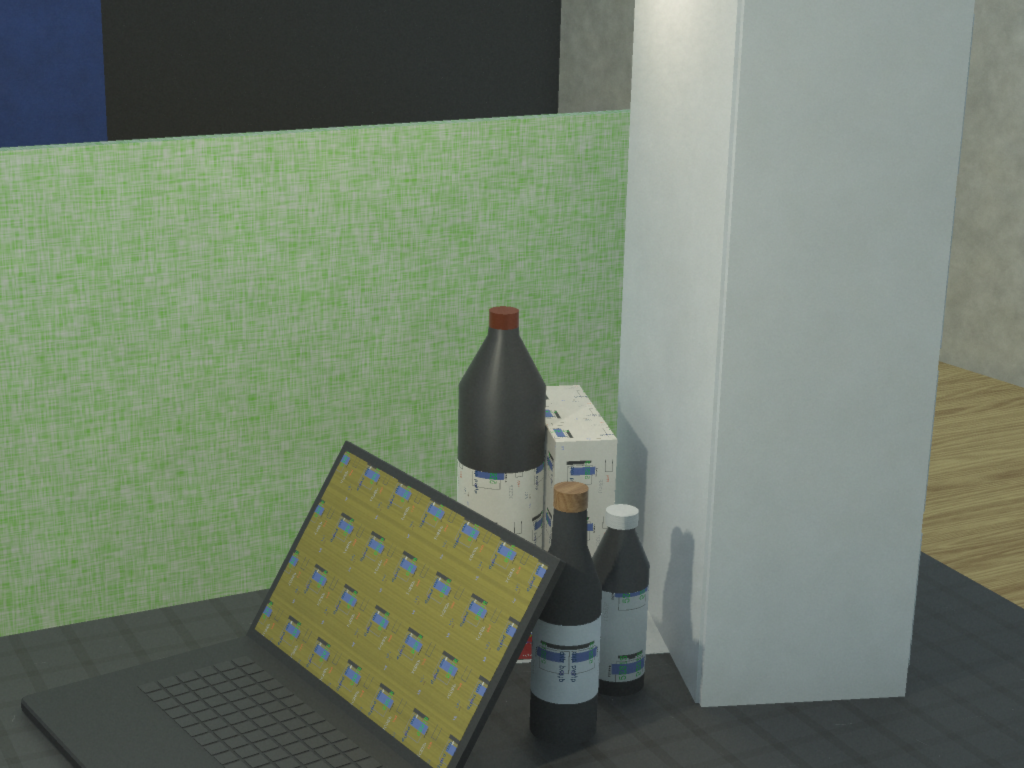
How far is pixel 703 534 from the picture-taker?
1.591 metres

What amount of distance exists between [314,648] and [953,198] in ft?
2.308

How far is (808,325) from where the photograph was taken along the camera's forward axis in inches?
60.14

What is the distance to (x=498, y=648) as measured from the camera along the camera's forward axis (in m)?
1.476

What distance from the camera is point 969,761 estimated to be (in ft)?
5.068

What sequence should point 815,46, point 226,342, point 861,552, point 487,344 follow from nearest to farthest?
1. point 815,46
2. point 861,552
3. point 487,344
4. point 226,342

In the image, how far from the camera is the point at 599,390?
7.840ft

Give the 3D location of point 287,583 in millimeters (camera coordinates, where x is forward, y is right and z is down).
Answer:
(1708, -217, 193)

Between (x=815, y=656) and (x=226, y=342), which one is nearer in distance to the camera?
(x=815, y=656)

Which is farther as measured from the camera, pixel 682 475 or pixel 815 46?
pixel 682 475

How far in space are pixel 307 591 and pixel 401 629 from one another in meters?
0.150

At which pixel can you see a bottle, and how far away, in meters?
[568,631], 1.523 meters

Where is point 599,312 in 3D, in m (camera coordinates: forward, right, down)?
(2.354, 0.116, -0.095)

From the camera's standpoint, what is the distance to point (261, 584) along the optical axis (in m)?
2.238

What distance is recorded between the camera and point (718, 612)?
5.252ft

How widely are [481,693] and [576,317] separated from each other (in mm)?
943

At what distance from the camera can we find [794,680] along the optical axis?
163.4 cm

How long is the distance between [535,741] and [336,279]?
2.577ft
